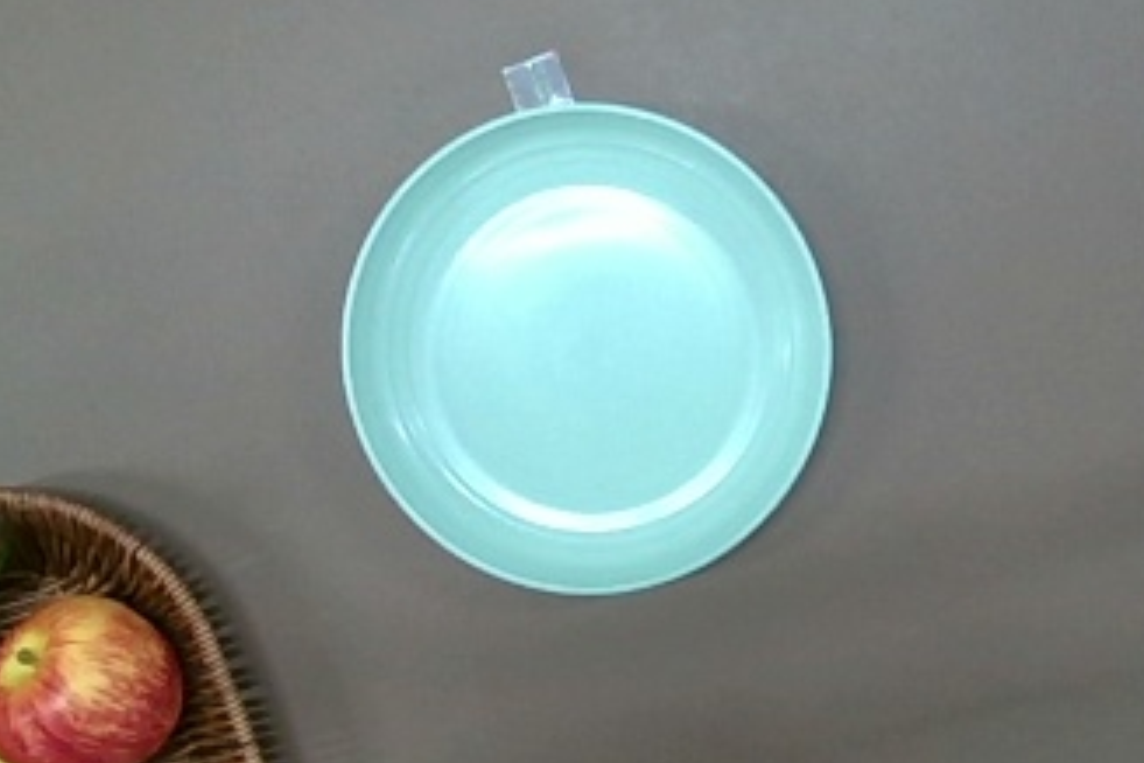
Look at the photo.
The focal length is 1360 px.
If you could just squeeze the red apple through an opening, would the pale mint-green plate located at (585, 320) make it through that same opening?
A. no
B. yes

A. no

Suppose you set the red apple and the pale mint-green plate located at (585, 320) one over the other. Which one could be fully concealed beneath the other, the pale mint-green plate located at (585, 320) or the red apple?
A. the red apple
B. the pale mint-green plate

A. the red apple

